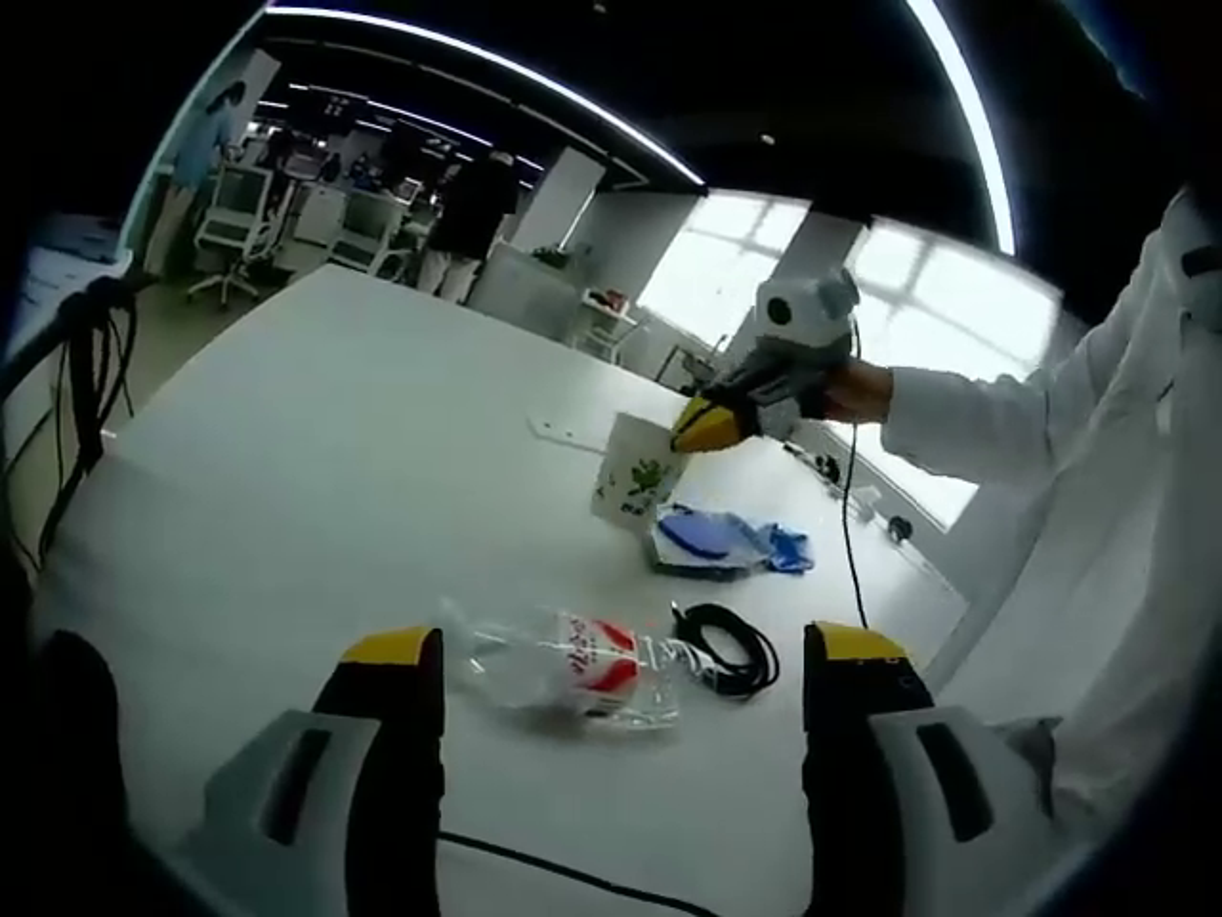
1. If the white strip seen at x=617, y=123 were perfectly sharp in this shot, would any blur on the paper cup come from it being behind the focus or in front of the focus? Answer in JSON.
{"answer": "in front of the focus"}
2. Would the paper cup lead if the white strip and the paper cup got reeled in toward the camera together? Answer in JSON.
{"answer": "yes"}
